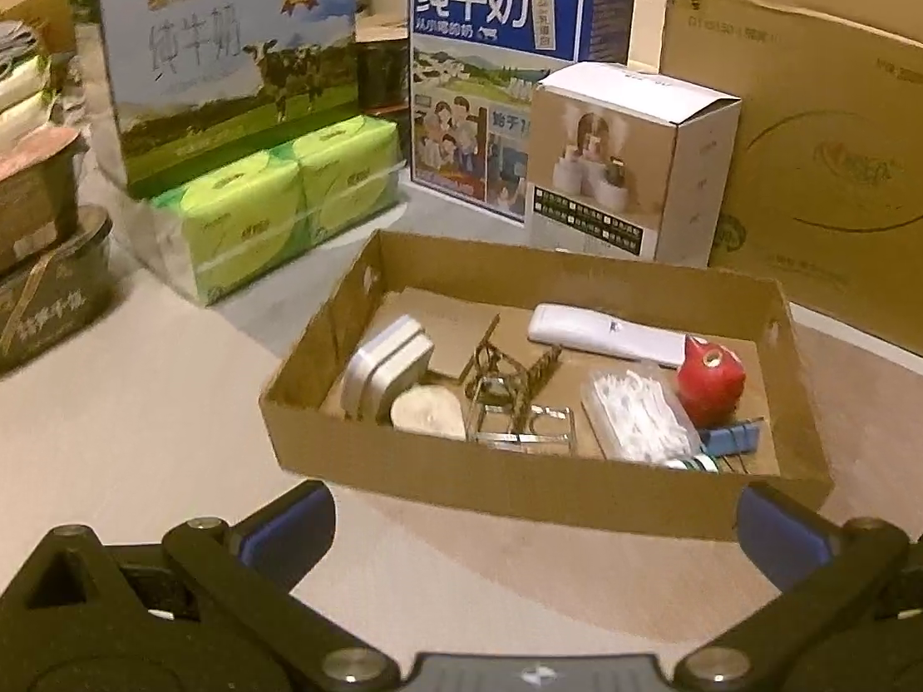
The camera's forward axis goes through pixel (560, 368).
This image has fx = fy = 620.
1. Estimate where the red toy is relative to the camera in 3D, returning x, y, z in cm with axes x forward, y left, z up.
(38.2, -11.2, -2.6)
